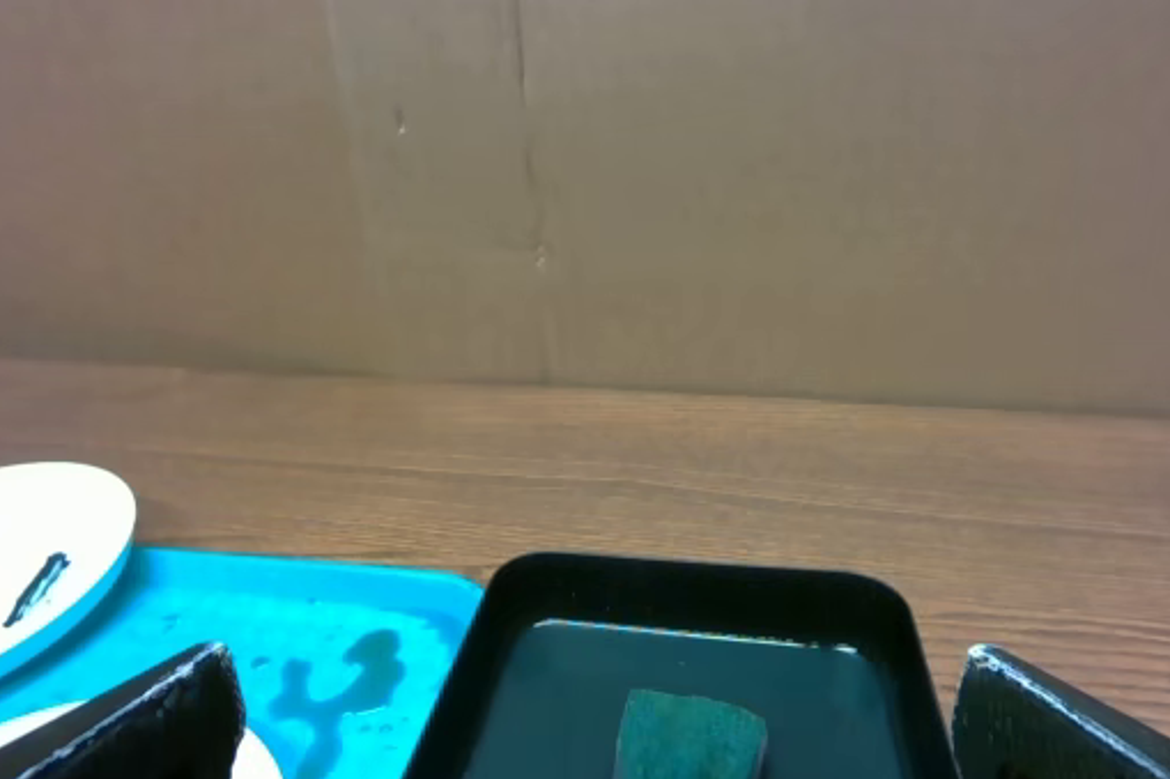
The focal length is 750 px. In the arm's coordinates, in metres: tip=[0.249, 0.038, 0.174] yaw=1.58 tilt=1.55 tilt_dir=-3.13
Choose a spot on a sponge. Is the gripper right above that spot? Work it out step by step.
Sponge: pixel (686, 752)
Going straight down, the gripper lands: below the picture
Error right in the picture ~ 0.028 m
Error up in the picture ~ 0.119 m
Picture right, in the arm's axes = (cos(yaw), sin(yaw)) = (cos(1.58), sin(1.58)) = (-0.009, 1.000)
Picture up, in the arm's axes = (-sin(yaw), cos(yaw)) = (-1.000, -0.009)
Move = error right * picture right + error up * picture up = 0.028 * (-0.009, 1.000) + 0.119 * (-1.000, -0.009) = (-0.119, 0.027) m
New position = tip + move = (0.249, 0.038) + (-0.119, 0.027) = (0.130, 0.065) m
Length of the move = sqrt((-0.119)**2 + 0.027**2) = 0.122 m
Lined up (within 0.02 m)? 0.122 >= 0.02, so no
